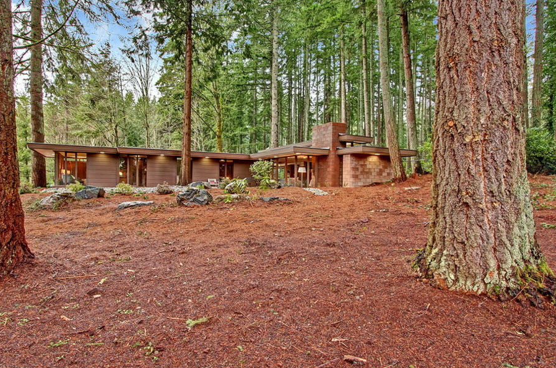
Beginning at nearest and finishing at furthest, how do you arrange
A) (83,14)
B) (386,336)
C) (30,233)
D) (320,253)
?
(386,336), (320,253), (30,233), (83,14)

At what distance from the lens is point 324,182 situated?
16.2 metres

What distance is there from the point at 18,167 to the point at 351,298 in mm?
3226

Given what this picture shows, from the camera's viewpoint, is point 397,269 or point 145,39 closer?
point 397,269

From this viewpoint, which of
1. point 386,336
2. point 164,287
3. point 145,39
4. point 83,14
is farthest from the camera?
point 145,39

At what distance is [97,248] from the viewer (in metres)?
3.42

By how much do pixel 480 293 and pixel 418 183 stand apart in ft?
31.9

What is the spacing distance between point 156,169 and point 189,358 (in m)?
18.0

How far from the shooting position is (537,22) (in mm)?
13020

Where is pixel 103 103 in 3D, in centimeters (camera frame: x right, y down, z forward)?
(-1327, -609, 1984)

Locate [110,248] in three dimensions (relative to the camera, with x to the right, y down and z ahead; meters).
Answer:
(-2.20, 0.85, 3.44)

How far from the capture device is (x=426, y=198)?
797 centimetres

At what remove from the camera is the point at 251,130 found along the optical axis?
83.2ft

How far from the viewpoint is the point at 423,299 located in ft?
6.45

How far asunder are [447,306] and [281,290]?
1168 millimetres

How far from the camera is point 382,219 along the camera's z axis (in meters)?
5.26

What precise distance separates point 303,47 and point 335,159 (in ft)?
44.9

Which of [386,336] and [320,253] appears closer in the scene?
[386,336]

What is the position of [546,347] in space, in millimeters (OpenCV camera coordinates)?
(1406, 862, 1473)

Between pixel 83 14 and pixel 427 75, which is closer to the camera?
pixel 83 14

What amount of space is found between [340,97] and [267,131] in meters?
7.31

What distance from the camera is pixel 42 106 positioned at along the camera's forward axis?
35.5ft

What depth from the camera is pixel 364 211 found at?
6.22m
